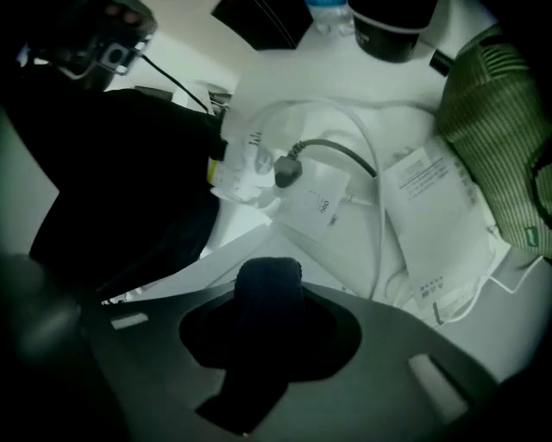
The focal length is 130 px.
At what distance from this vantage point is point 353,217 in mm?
157

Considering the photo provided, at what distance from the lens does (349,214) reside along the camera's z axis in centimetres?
15.9

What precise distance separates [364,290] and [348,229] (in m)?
0.107

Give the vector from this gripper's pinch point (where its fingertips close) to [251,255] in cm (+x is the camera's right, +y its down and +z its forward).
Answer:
(-2.0, -1.1, 3.6)

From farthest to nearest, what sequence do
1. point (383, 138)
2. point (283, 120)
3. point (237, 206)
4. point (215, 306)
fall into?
point (237, 206) → point (283, 120) → point (383, 138) → point (215, 306)

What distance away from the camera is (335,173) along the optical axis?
0.129 m

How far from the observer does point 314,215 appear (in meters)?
0.152

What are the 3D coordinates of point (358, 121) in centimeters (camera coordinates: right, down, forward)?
(10.1, -11.8, 12.1)

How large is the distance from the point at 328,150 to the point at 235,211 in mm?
198

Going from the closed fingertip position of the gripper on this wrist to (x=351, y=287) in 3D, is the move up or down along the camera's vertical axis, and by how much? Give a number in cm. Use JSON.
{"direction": "down", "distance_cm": 5.7}

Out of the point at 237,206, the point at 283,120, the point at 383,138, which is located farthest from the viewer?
the point at 237,206

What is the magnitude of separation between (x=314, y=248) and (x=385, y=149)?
164mm

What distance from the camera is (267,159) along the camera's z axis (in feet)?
0.489

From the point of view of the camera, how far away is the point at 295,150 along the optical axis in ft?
0.426

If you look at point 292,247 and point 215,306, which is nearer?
point 215,306

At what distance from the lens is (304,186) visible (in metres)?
0.148

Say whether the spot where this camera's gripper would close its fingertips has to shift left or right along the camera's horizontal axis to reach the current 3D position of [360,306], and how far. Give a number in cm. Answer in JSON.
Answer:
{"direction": "right", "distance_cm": 5.6}

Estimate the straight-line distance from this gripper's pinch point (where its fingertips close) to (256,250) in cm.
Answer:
4.9

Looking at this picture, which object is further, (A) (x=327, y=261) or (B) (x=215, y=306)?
(A) (x=327, y=261)

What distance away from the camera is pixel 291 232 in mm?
207

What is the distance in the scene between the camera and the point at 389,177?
0.349 feet

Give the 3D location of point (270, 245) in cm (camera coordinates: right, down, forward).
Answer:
(-0.7, 3.6, 16.8)

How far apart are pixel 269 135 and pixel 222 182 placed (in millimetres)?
111

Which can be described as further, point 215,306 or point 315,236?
point 315,236

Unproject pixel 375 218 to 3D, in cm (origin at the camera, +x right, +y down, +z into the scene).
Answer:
(12.8, 0.1, 14.3)

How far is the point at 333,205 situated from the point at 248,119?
195 mm

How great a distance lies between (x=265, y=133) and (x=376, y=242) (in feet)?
0.738
